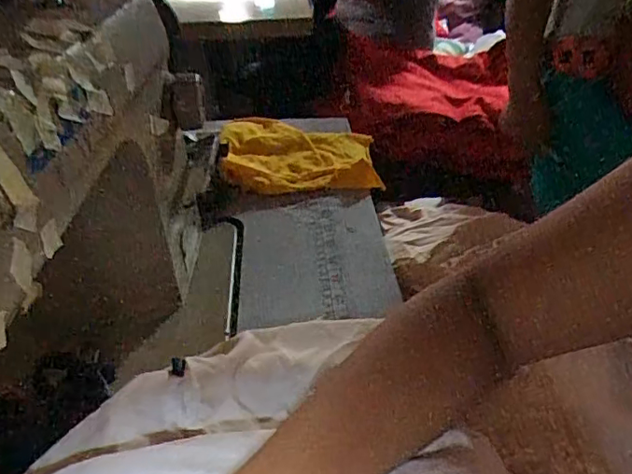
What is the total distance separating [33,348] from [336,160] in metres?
0.366

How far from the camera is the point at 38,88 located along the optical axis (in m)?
0.216

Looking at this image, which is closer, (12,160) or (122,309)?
(12,160)

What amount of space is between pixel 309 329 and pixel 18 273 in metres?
0.224

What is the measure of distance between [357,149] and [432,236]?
13.5 centimetres

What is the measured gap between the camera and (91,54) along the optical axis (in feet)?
0.906

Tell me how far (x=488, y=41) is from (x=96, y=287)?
178.8 centimetres

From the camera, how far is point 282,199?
1.796ft

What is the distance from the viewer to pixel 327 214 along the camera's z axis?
0.547 m

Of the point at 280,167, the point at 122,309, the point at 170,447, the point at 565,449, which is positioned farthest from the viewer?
the point at 280,167

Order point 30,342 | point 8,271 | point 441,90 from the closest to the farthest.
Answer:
point 8,271 → point 30,342 → point 441,90

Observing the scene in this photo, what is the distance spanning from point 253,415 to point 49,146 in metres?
0.192

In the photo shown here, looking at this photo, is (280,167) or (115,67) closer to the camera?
(115,67)

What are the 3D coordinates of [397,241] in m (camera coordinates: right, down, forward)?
(0.097, 0.005, 0.663)

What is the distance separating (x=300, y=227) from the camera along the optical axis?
0.539m

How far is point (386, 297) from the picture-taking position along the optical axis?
1.754ft

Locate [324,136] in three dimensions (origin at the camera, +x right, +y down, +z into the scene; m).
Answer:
(0.010, -0.118, 0.655)

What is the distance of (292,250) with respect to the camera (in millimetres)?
538

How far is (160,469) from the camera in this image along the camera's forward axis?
0.273 meters

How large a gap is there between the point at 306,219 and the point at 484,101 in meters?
0.818

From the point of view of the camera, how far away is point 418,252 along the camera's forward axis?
2.061 ft

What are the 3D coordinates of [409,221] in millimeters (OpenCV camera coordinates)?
(119, -20, 709)

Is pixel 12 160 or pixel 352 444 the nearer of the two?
pixel 12 160
